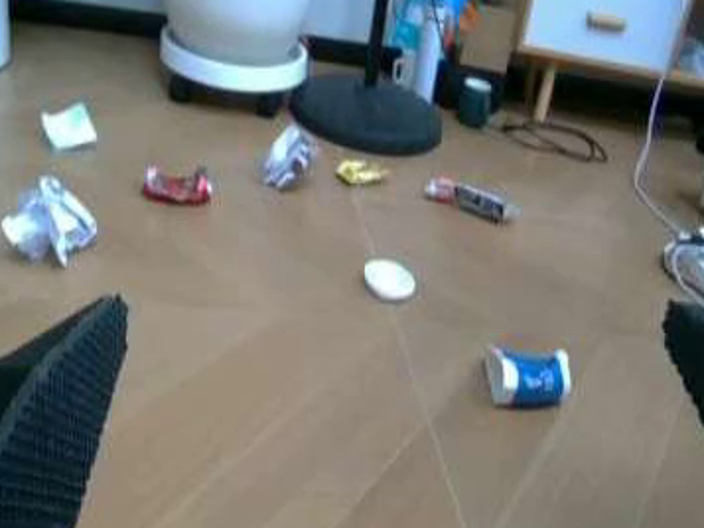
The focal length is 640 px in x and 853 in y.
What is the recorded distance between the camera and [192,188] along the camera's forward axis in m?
1.27

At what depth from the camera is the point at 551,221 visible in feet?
4.92

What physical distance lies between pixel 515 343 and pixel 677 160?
3.948 ft

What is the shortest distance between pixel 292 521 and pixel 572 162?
4.525ft

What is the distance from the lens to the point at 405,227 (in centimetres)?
135.2

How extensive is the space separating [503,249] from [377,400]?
54.0cm

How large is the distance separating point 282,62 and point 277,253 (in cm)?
63.4

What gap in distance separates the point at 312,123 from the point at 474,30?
0.59 metres

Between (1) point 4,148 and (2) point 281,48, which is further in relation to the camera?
(2) point 281,48

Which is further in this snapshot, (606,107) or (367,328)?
(606,107)

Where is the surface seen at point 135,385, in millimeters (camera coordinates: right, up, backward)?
(-296, -124, -858)

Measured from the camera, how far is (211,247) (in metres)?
1.17

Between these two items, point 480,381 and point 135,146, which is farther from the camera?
point 135,146

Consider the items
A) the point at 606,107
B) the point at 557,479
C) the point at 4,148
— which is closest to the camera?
the point at 557,479

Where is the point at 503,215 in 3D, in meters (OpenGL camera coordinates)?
(0.335, 0.079, -1.436)

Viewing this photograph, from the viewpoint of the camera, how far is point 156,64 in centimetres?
188.8

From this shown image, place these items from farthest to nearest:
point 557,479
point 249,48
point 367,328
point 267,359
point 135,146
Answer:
1. point 249,48
2. point 135,146
3. point 367,328
4. point 267,359
5. point 557,479

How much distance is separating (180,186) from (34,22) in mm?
1058

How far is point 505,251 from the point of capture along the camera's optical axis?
1.34 meters

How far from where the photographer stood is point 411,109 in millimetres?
1808

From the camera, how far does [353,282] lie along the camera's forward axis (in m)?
1.15

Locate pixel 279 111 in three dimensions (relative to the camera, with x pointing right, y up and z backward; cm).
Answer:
(-19.7, 30.5, -172.7)

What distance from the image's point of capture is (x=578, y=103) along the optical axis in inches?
91.13
